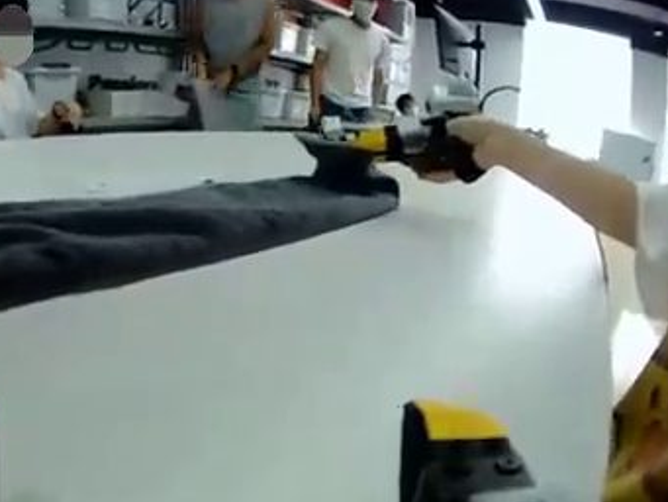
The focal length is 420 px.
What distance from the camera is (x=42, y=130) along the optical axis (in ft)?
4.274

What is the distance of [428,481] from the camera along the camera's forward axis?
0.081 meters

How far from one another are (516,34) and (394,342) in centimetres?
649.5

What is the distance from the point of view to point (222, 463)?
0.488ft

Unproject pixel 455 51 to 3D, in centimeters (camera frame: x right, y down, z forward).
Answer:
(78.5, -112.8, 218.4)

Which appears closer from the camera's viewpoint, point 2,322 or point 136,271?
point 2,322

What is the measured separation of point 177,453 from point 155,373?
56 millimetres

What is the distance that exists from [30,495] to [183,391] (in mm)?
92

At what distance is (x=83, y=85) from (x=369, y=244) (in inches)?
100.95

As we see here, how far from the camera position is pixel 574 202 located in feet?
1.508

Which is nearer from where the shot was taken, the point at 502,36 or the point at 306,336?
the point at 306,336

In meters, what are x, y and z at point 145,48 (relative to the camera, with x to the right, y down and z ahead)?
(-1.257, -1.436, 2.425)

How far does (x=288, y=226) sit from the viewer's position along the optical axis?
41.3cm

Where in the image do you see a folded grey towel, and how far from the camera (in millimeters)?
[140, 242], 286 millimeters

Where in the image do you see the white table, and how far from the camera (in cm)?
(190,434), 15.9 cm

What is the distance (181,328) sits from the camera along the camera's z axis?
0.233 meters

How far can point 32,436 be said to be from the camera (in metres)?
0.126

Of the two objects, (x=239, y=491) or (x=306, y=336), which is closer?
(x=239, y=491)

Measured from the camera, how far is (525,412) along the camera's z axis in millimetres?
210
